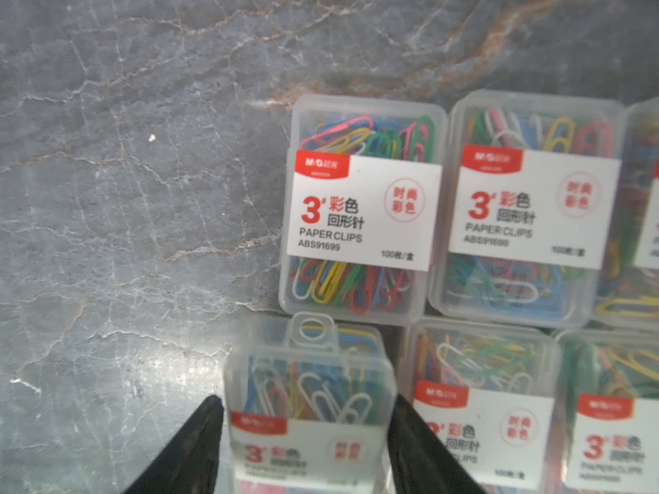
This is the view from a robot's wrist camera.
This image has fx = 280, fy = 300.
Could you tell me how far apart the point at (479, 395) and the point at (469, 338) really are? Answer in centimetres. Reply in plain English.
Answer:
The point at (479, 395) and the point at (469, 338) sit about 1.8 cm from each other.
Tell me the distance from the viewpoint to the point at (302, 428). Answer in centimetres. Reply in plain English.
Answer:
The estimated depth of the point at (302, 428) from the camera is 8.1 cm.
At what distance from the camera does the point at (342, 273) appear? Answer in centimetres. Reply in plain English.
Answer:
The point at (342, 273) sits 9.6 cm from the camera.
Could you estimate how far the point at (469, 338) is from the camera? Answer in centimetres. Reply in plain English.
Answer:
The camera sees the point at (469, 338) at a depth of 10.1 cm.
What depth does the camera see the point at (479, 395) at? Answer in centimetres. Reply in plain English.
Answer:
From the viewpoint of this photo, the point at (479, 395) is 10.0 cm away.
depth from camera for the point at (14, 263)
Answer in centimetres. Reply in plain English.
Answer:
In this image, the depth of the point at (14, 263) is roughly 11.1 cm.
